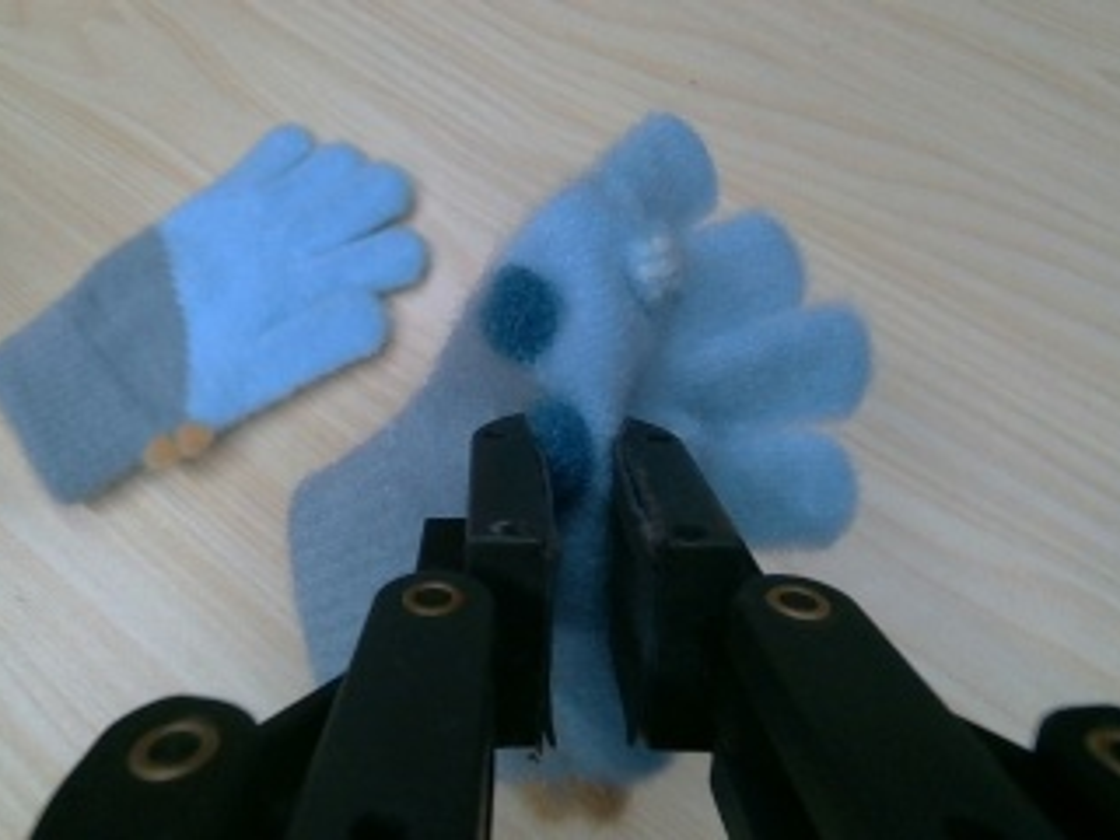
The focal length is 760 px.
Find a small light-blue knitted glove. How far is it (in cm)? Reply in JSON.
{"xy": [229, 306], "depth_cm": 22.5}
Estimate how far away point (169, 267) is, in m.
0.23
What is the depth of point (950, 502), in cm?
20.6
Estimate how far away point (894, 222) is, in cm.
23.3
